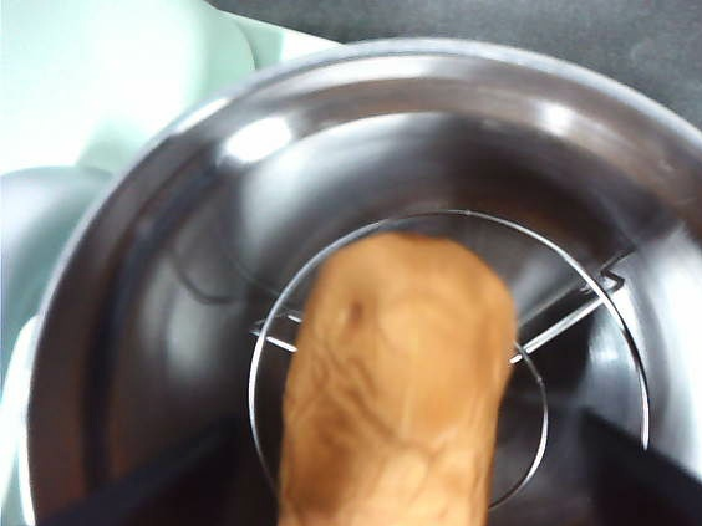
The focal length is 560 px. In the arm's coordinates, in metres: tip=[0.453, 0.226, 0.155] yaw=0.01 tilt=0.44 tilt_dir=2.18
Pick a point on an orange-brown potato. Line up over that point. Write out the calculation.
Orange-brown potato: pixel (392, 409)
Where the gripper would land: (412, 431)
Offset right in the image: about 0.000 m
Offset up in the image: about 0.008 m
Image right, in the arm's axes = (cos(yaw), sin(yaw)) = (cos(0.01), sin(0.01)) = (1.000, 0.010)
Image up, in the arm's axes = (-sin(yaw), cos(yaw)) = (-0.010, 1.000)
Move = offset right * image right + offset up * image up = 0.000 * (1.000, 0.010) + 0.008 * (-0.010, 1.000) = (0.000, 0.008) m
New position = tip + move = (0.453, 0.226) + (0.000, 0.008) = (0.453, 0.234) m
Length of the move = sqrt(0.000^2 + 0.008^2) = 0.008 m
Already lined up (within 0.02 m)? 0.008 < 0.02, so yes
